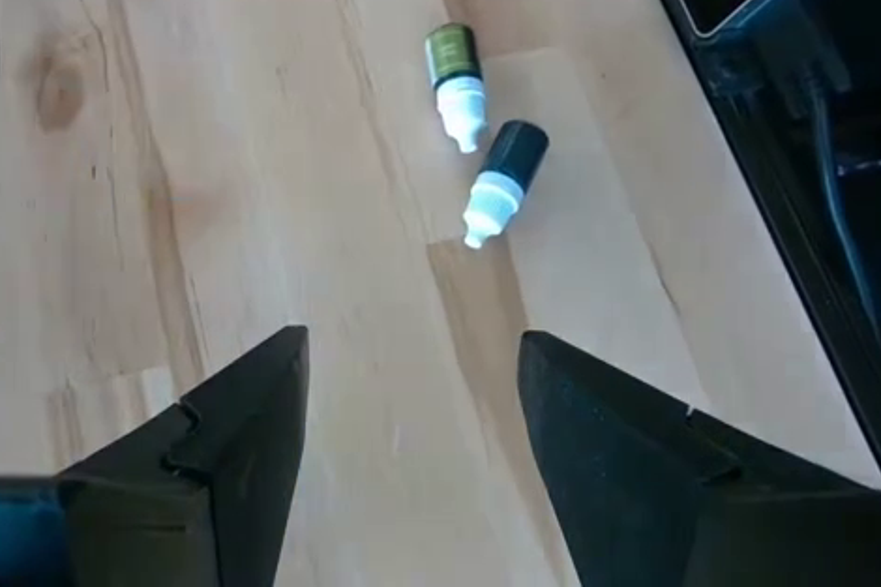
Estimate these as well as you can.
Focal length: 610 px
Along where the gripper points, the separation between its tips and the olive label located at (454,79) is 13 cm.
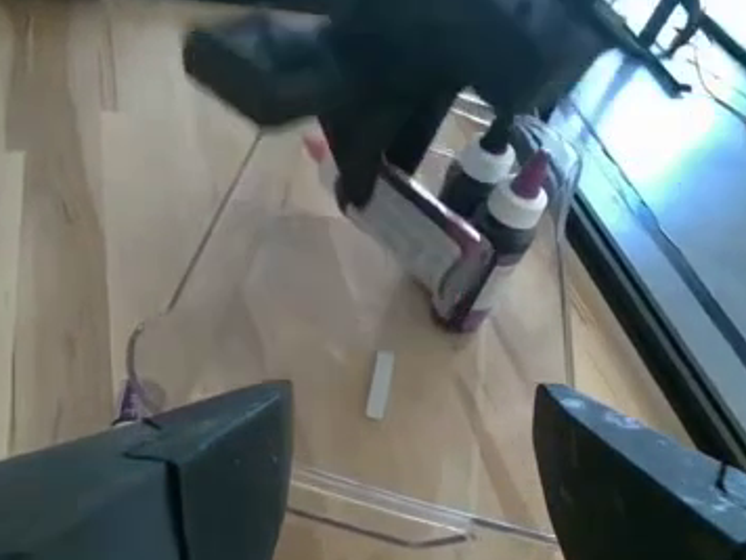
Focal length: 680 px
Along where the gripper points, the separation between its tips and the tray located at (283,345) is 24 cm.
